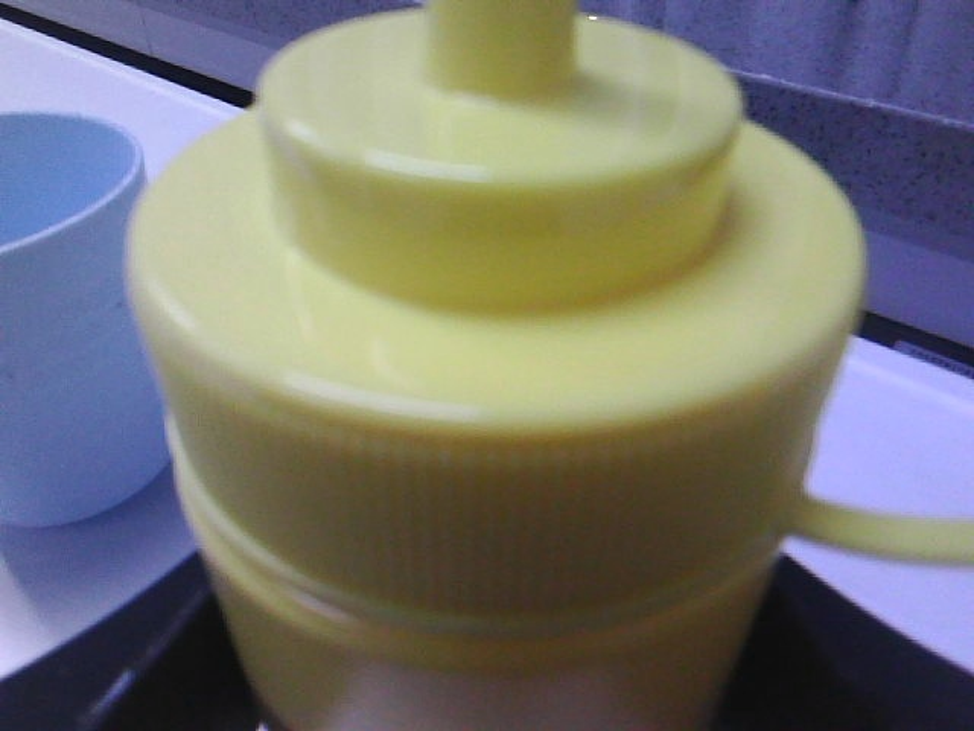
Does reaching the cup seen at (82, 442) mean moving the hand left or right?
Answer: left
